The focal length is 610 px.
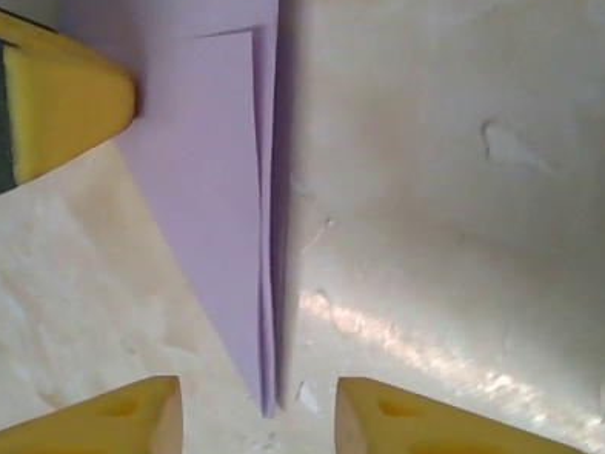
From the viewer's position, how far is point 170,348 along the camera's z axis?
0.18m

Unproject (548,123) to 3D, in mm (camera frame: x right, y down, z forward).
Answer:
(45, -19, 113)

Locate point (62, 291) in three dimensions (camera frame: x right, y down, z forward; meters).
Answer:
(-0.085, 0.023, 0.211)

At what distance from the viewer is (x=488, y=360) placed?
0.416ft

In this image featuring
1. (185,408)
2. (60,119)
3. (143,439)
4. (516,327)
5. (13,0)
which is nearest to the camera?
(143,439)

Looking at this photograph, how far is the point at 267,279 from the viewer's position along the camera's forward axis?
0.15 meters

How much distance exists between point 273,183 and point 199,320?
0.05 m

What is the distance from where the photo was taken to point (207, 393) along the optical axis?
175 millimetres

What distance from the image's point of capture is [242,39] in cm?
15.0

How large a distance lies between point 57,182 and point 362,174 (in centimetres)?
11.9

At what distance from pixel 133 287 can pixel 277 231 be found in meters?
0.06

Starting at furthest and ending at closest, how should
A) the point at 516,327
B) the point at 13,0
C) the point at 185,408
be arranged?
1. the point at 13,0
2. the point at 185,408
3. the point at 516,327

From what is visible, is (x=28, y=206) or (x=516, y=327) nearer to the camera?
(x=516, y=327)

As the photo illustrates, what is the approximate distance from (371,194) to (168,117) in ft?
0.22

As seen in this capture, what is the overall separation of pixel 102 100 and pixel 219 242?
50 millimetres

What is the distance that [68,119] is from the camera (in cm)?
15.2

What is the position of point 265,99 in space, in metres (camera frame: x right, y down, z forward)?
(-0.009, -0.032, 0.148)

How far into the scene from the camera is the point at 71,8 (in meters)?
0.19

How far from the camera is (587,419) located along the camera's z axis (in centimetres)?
11.8

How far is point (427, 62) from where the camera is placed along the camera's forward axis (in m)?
0.12

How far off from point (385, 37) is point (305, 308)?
6.7cm

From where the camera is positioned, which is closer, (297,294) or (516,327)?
(516,327)

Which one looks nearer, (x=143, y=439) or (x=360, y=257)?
(x=143, y=439)
